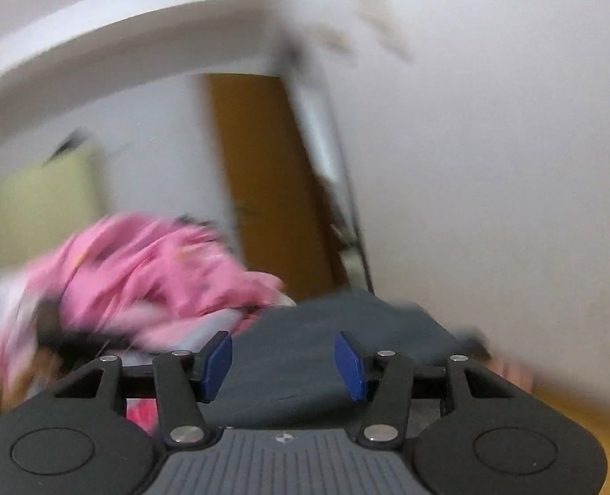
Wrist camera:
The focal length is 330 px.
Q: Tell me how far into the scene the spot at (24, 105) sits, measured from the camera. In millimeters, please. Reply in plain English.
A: The estimated depth of the spot at (24, 105) from the camera is 1908 millimeters.
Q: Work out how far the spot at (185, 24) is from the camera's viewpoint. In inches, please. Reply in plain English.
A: In this image, the depth of the spot at (185, 24) is roughly 74.9 inches.
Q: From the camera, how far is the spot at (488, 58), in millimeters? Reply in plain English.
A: The spot at (488, 58) appears at a camera distance of 719 millimeters.
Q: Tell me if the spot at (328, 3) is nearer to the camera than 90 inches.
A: Yes.
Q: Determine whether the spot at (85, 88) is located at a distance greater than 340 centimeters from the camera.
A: No.
